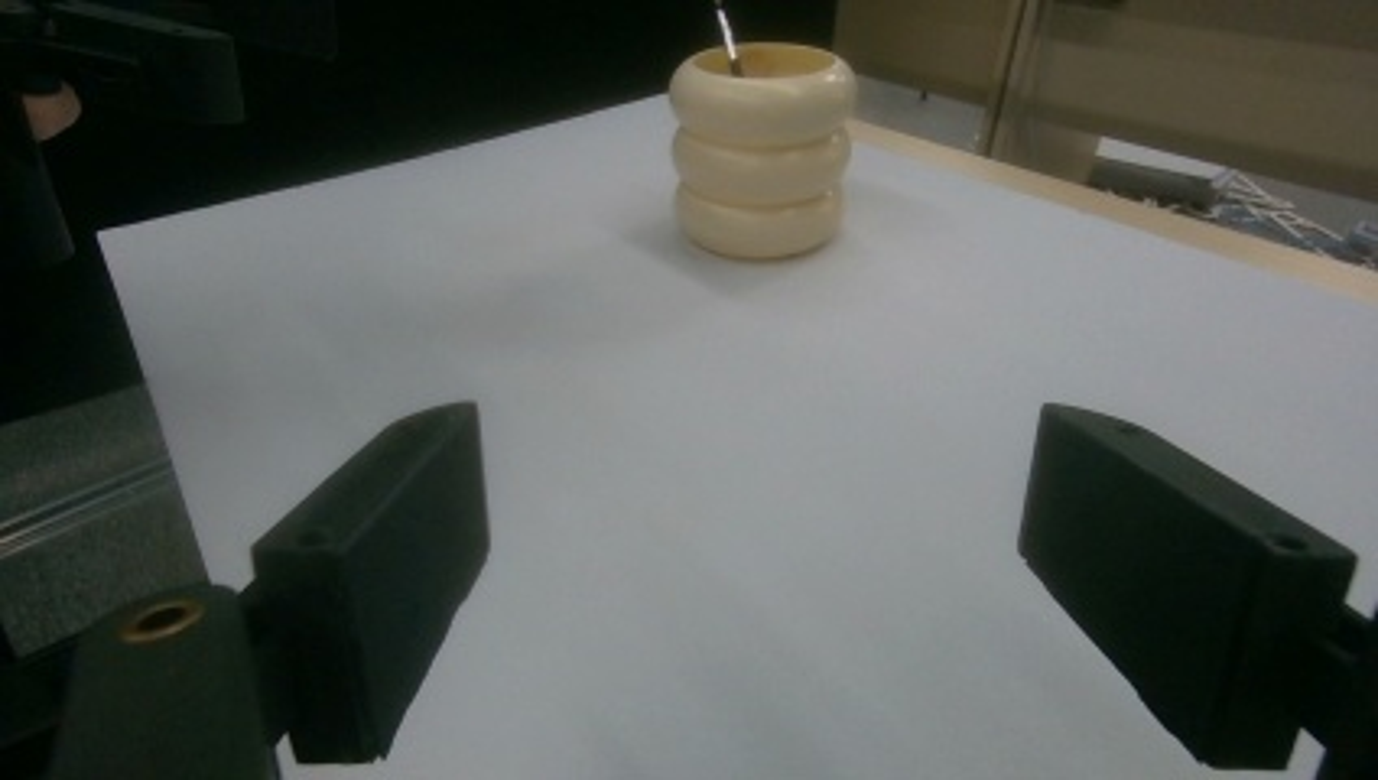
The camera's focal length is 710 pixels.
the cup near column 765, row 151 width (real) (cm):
9.6
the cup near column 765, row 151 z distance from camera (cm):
36.4
